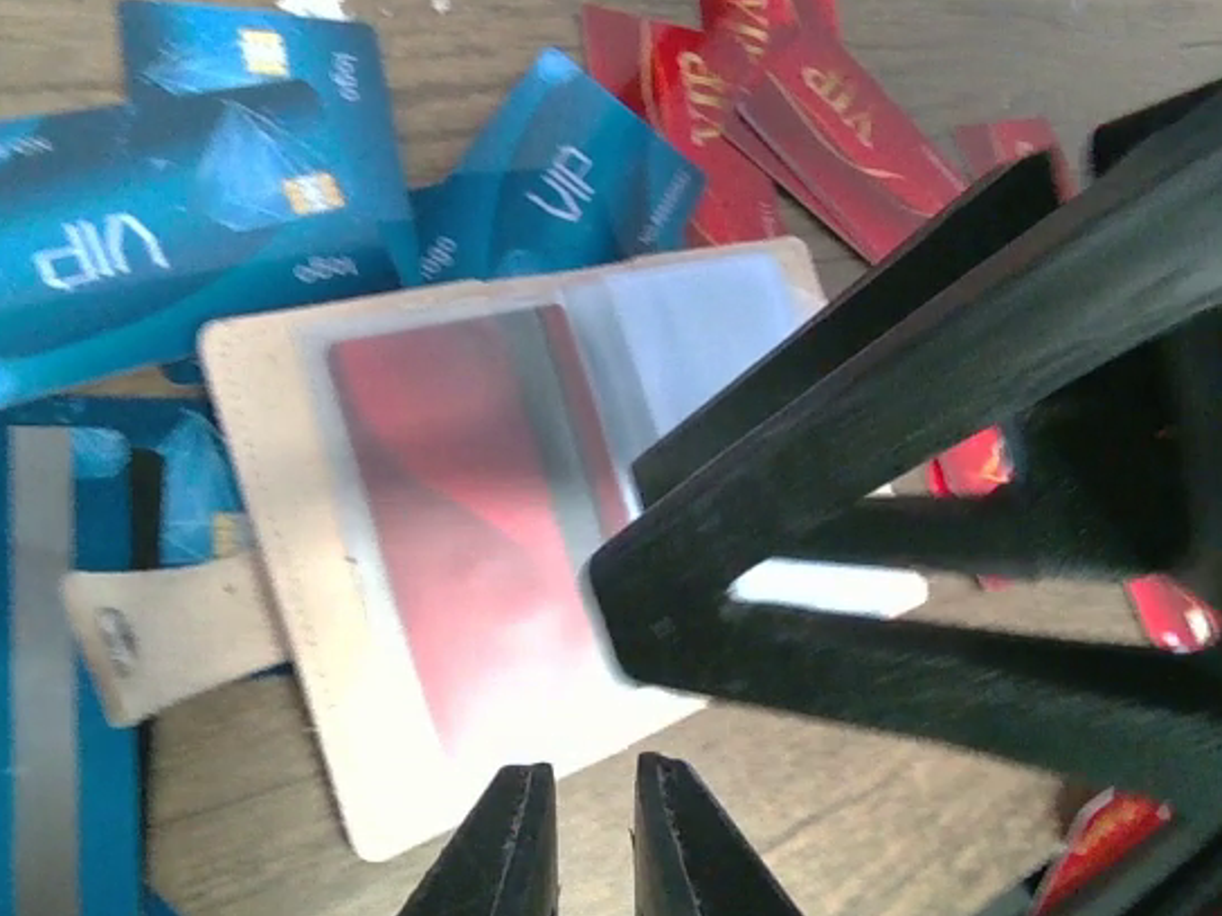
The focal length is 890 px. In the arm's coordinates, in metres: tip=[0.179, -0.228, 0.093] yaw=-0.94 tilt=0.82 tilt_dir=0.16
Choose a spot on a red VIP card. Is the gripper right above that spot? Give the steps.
Red VIP card: pixel (815, 106)
Spot straight below the gripper: (409, 785)
Offset right in the picture ≈ 0.111 m
Offset up in the picture ≈ 0.189 m
Picture right, in the arm's axes = (cos(yaw), sin(yaw)) = (cos(-0.94), sin(-0.94)) = (0.590, -0.808)
Picture up, in the arm's axes = (-sin(yaw), cos(yaw)) = (0.808, 0.590)
Move = offset right × picture right + offset up × picture up = 0.111 × (0.590, -0.808) + 0.189 × (0.808, 0.590) = (0.218, 0.022) m
Target = tip + move = (0.179, -0.228) + (0.218, 0.022) = (0.397, -0.206) m
Length of the move = √(0.218² + 0.022²) = 0.219 m
Lined up (within 0.02 m)? 0.219 ≥ 0.02, so no
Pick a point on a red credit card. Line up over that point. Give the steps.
Red credit card: pixel (656, 66)
Spot straight below the gripper: (409, 785)
Offset right in the picture ≈ 0.058 m
Offset up in the picture ≈ 0.184 m
Picture right, in the arm's axes = (cos(yaw), sin(yaw)) = (cos(-0.94), sin(-0.94)) = (0.590, -0.808)
Picture up, in the arm's axes = (-sin(yaw), cos(yaw)) = (0.808, 0.590)
Move = offset right × picture right + offset up × picture up = 0.058 × (0.590, -0.808) + 0.184 × (0.808, 0.590) = (0.183, 0.062) m
Target = tip + move = (0.179, -0.228) + (0.183, 0.062) = (0.362, -0.166) m
Length of the move = √(0.183² + 0.062²) = 0.193 m
Lined up before the move (within 0.02 m)? 0.193 ≥ 0.02, so no
